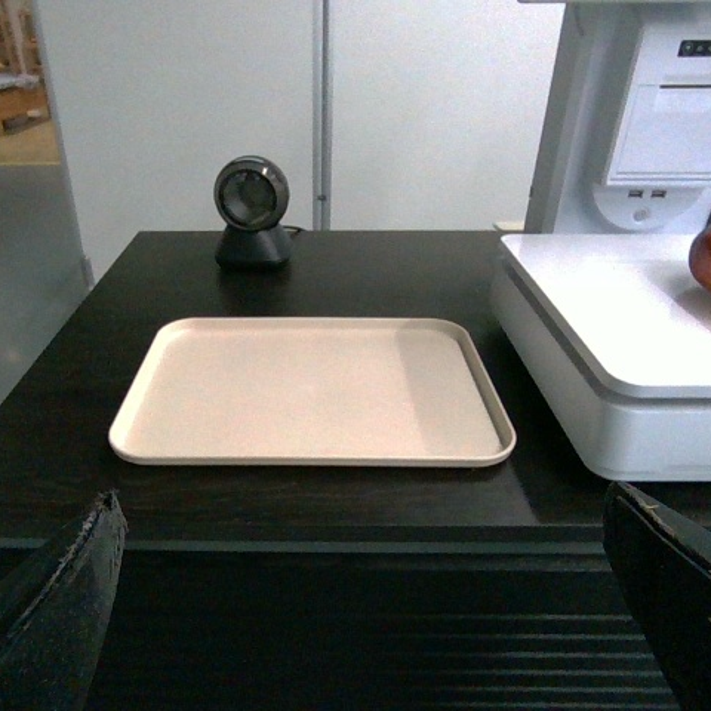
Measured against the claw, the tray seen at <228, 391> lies left.
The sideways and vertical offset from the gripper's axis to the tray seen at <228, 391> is 8 centimeters to the left and 21 centimeters down.
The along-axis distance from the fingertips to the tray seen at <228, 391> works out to 36 centimeters.
